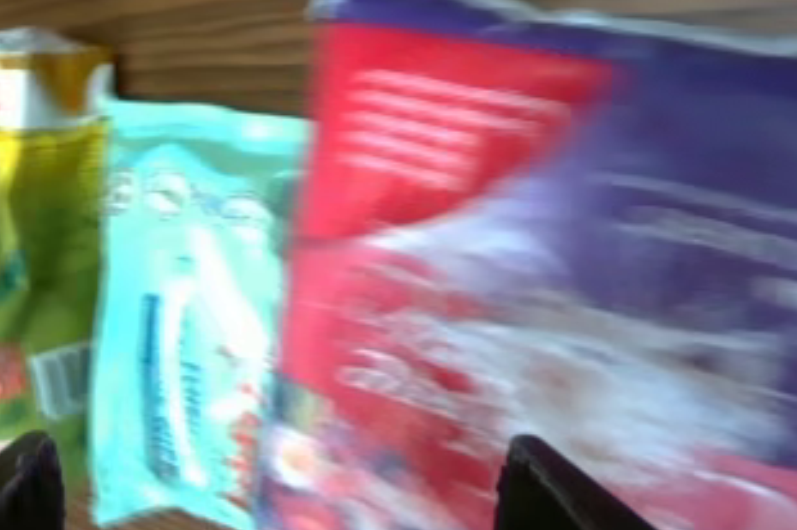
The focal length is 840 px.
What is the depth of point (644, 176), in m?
0.137
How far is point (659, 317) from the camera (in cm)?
13.4
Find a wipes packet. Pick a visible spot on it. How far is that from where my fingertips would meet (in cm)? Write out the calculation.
Where the fingertips would meet: at (273, 480), depth ≈ 9.5 cm
Wipes packet: at (199, 160), depth ≈ 22.3 cm
Ahead = object depth - fingertip depth = 22.3 - 9.5 = 12.8 cm
Right of the fingertips ≈ -2.0 cm
Down from the fingertips ≈ -3.8 cm
Total distance = sqrt(ahead^2 + right^2 + down^2) = sqrt(12.8^2 + (-2.0)^2 + (-3.8)^2) = 13.5 cm
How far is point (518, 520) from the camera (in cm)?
8.7
